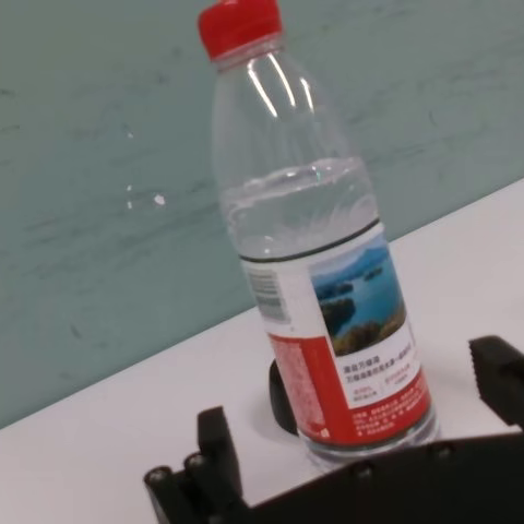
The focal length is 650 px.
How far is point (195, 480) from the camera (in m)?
0.159
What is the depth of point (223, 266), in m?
0.585
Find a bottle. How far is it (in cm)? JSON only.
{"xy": [297, 201], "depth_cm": 25.4}
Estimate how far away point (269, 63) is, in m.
0.259
